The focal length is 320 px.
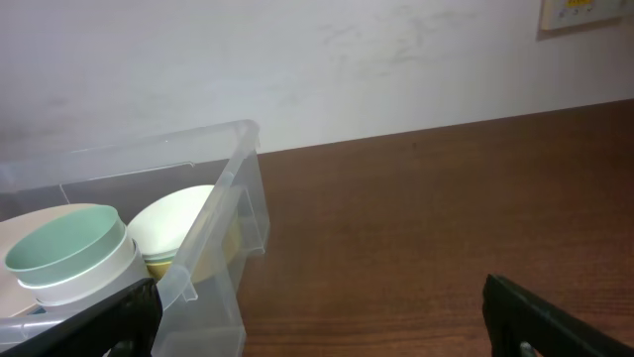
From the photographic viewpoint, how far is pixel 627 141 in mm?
443

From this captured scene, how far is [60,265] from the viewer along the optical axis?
238mm

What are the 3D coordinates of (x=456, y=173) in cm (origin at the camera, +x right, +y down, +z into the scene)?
(20.1, -0.6, 45.4)

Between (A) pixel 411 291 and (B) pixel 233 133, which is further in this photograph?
(B) pixel 233 133

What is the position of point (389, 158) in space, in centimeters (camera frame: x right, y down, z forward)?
(12.4, -3.1, 52.7)

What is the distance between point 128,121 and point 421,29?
0.572m

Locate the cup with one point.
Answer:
(64, 252)

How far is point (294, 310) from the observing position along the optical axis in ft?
0.991

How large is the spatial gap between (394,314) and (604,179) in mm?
319

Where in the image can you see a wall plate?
(584, 12)

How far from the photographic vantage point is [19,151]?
0.691 meters

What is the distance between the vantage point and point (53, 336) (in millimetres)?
65

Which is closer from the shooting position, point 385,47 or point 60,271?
point 60,271

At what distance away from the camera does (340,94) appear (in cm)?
57.9

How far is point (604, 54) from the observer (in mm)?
511

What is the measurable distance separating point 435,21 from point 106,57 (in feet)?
1.889

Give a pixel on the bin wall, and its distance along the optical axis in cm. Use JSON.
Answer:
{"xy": [233, 198], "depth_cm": 26.4}

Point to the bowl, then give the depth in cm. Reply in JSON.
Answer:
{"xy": [174, 223], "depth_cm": 37.2}

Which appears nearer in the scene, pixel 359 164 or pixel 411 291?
pixel 411 291

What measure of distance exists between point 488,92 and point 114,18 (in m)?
0.659

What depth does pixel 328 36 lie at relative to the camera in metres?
0.534
